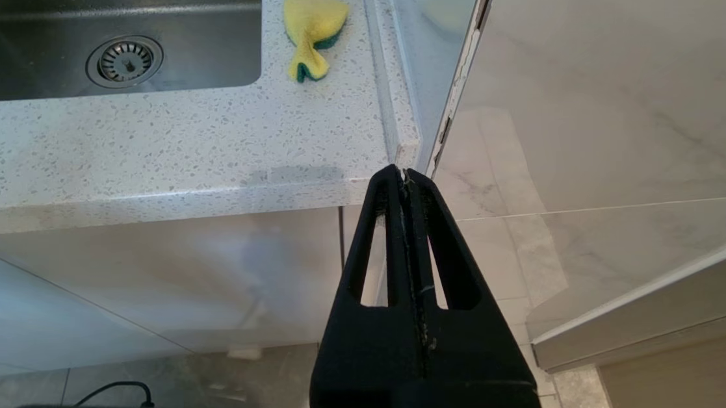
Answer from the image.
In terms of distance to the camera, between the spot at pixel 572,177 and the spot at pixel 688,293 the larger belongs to the spot at pixel 688,293.
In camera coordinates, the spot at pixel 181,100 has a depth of 327 mm.
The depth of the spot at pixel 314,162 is 301 mm.
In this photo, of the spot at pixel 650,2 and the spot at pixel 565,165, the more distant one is the spot at pixel 565,165.
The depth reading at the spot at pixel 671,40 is 207 mm.
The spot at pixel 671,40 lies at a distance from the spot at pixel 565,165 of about 114 mm.
